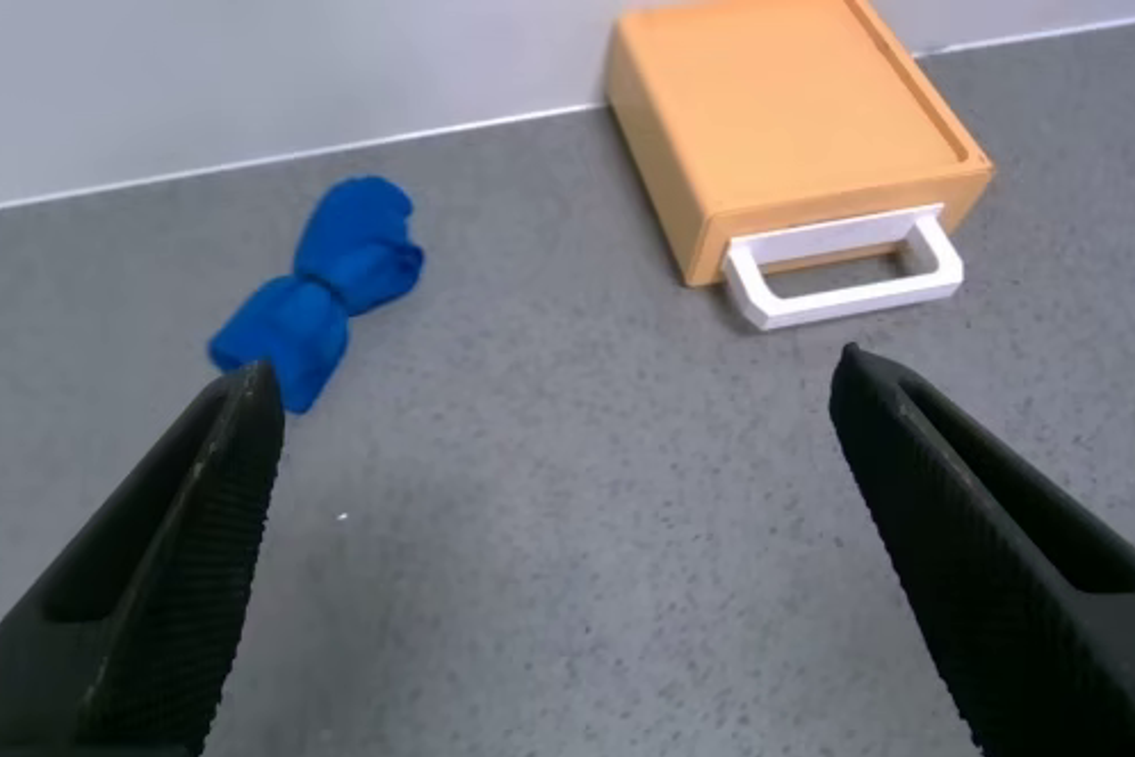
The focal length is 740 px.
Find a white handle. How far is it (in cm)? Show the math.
Location: (757, 249)
Edge pixels: (729, 288), (951, 247)
Apparent span = √((951 - 729)² + (288 - 247)²) = 226 px
True span ≈ 15.0 cm
Distance from the camera = focal length · true span / apparent span = 740 · 15.0 / 226 = 49.1 cm
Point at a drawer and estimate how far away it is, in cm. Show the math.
Location: (794, 128)
Edge pixels: (632, 154), (939, 100)
Apparent span = √((939 - 632)² + (154 - 100)²) = 312 px
True span ≈ 21.0 cm
Distance from the camera = focal length · true span / apparent span = 740 · 21.0 / 312 = 49.8 cm
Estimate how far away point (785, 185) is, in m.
0.476
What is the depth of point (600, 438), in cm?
46.7
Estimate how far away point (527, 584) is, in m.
0.421
